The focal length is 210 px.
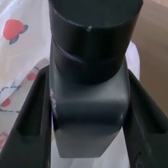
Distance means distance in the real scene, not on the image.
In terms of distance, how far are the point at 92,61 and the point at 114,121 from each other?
0.035 metres

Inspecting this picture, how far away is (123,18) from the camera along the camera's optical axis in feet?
0.208

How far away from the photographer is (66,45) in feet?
0.232

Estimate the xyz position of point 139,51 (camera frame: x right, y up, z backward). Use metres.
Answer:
(0.080, 0.048, -0.309)

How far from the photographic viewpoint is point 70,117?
0.093 m

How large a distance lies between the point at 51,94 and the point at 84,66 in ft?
0.076

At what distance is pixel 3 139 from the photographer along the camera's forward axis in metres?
0.217

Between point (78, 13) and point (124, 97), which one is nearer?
point (78, 13)

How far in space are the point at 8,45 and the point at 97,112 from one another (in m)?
0.186

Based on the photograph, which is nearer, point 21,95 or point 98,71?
point 98,71

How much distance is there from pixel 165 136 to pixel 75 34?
0.053 metres

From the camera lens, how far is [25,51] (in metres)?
0.252

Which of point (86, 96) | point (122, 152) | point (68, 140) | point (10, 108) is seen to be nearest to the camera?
point (86, 96)

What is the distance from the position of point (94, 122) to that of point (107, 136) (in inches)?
0.84

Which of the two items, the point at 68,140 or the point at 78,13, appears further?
the point at 68,140

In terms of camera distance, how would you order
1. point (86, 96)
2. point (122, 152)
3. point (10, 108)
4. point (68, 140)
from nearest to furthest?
point (86, 96), point (68, 140), point (122, 152), point (10, 108)

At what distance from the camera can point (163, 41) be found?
325mm

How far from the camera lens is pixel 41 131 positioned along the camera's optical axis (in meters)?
0.082

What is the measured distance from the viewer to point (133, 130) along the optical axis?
0.307 feet

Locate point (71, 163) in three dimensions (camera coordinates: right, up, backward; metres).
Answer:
(-0.012, -0.076, -0.194)

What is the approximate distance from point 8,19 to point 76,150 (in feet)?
0.552

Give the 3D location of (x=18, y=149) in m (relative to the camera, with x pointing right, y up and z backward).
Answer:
(-0.024, -0.024, -0.073)

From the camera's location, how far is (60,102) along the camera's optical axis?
0.089 meters
